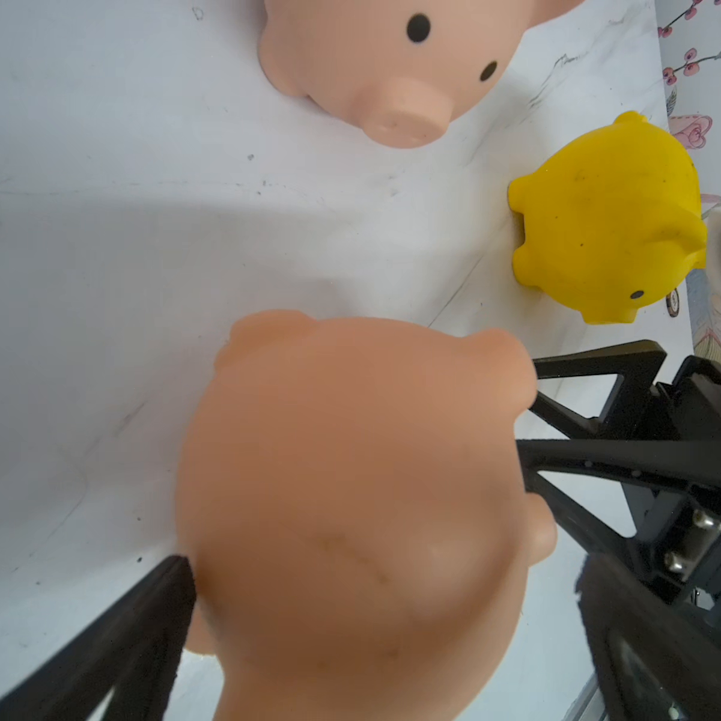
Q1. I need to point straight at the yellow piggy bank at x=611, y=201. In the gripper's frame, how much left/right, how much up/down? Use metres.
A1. Right: 0.13 m, up: 0.06 m

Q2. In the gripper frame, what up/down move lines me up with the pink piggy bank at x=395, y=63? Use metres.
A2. Up: 0.11 m

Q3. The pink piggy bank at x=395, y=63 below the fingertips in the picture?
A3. No

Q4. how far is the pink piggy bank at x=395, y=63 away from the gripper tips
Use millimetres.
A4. Roughly 145 mm

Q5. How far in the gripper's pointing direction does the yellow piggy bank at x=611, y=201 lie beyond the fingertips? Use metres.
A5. Roughly 0.18 m

